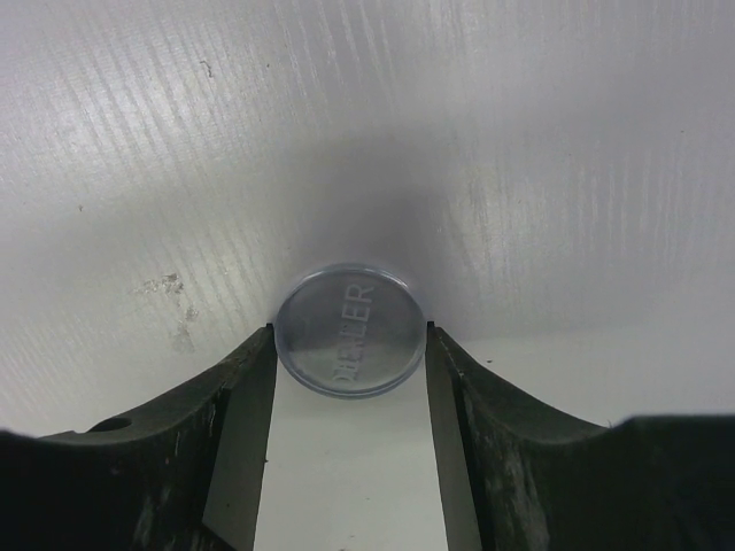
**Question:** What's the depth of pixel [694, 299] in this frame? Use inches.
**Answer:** I'd say 6 in.

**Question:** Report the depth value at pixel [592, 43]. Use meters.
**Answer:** Approximately 0.11 m.

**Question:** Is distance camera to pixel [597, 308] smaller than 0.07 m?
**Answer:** no

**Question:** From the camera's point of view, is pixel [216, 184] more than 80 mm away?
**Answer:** yes

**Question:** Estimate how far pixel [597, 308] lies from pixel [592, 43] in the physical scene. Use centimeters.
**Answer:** I get 8 cm.

